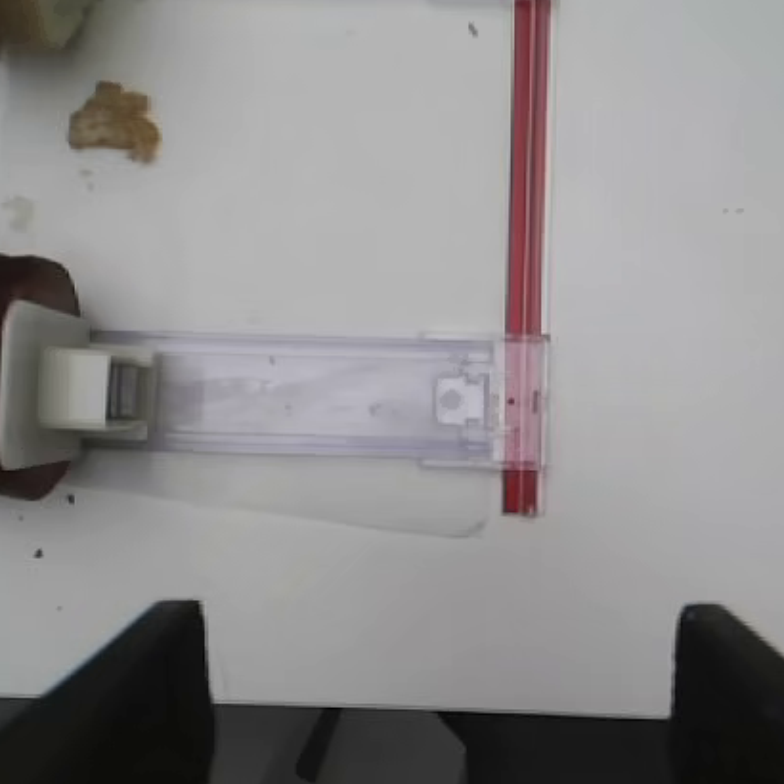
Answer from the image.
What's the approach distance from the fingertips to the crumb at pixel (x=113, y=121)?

184 mm.

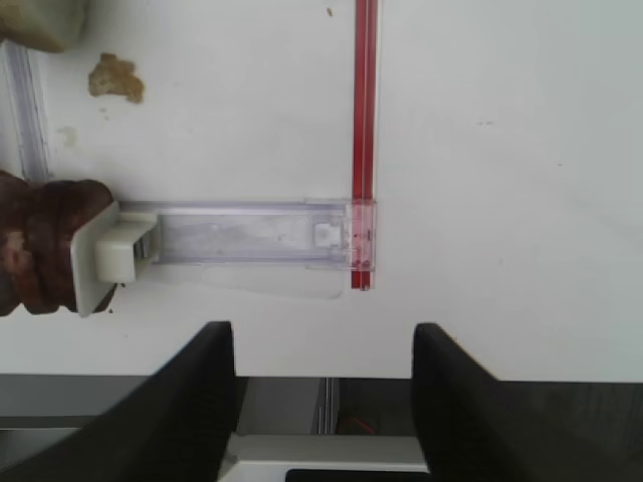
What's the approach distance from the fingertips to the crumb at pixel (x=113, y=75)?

146 mm.

